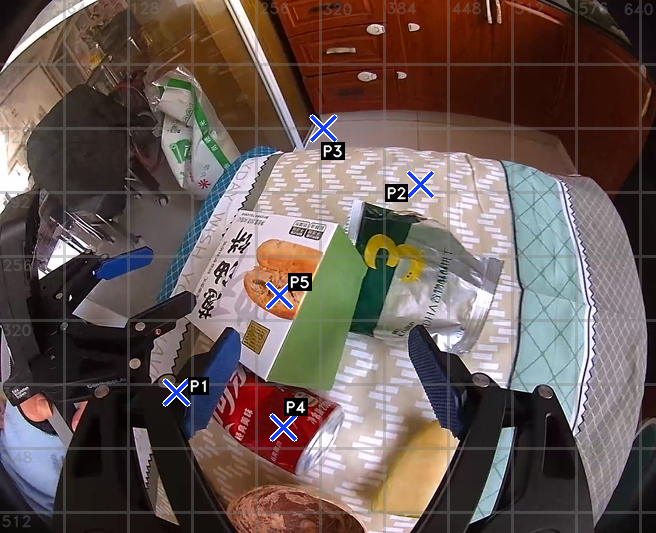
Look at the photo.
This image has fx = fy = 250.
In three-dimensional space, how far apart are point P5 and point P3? approx. 1.248 m
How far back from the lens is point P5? approx. 0.137 m
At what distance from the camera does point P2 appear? approx. 0.229 m
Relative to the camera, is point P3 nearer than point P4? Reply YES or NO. NO
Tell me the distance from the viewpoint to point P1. approx. 0.064 m
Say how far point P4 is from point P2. approx. 0.236 m
